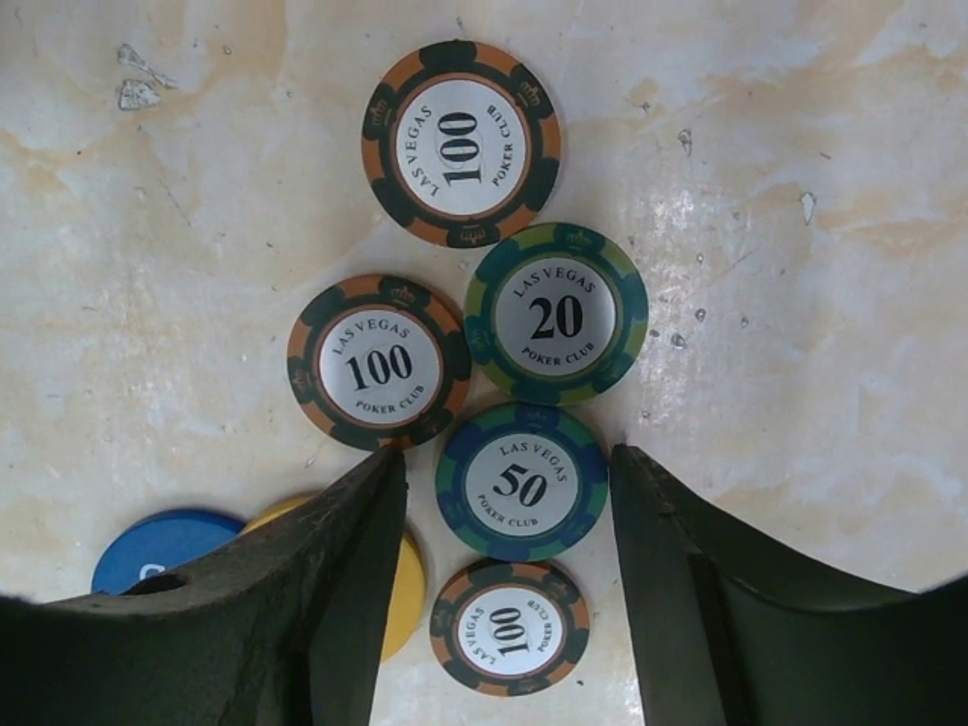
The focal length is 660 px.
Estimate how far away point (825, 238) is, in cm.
14.1
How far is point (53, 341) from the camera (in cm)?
14.1
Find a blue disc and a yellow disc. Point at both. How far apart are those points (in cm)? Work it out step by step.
Blue disc: pixel (177, 536), depth ≈ 15.1 cm
Yellow disc: pixel (409, 596), depth ≈ 15.7 cm
Difference across the image ≈ 5.5 cm
Depth difference = 15.7 − 15.1 = 0.6 cm
Total distance = √(difference across the image² + depth difference²) = √(5.5² + 0.6²) = 5.5 cm
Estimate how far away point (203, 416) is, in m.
0.15
